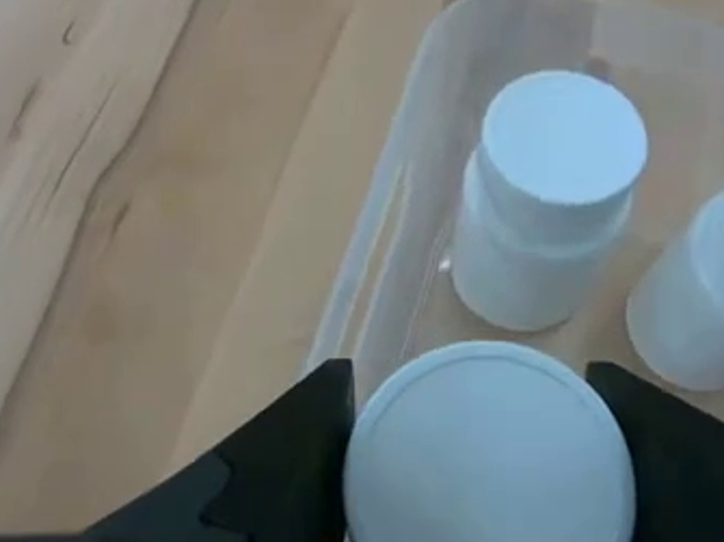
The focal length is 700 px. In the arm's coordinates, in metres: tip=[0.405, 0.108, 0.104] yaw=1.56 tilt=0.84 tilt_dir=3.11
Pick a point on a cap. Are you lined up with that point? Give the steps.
Cap: at (457, 417)
Where the gripper would land if lowered straight down: (472, 391)
Gap right in the image ≈ -0.005 m
Gap up in the image ≈ -0.010 m
Image right, in the arm's axes = (cos(yaw), sin(yaw)) = (cos(1.56), sin(1.56)) = (0.011, 1.000)
Image up, in the arm's axes = (-sin(yaw), cos(yaw)) = (-1.000, 0.011)
Move = gap right * image right + gap up * image up = -0.005 * (0.011, 1.000) + (-0.010) * (-1.000, 0.011) = (0.010, -0.005) m
Target = tip + move = (0.405, 0.108) + (0.010, -0.005) = (0.415, 0.103) m
Distance to move = sqrt(0.010^2 + (-0.005)^2) = 0.011 m
Lined up (within 0.02 m)? 0.011 < 0.02, so yes
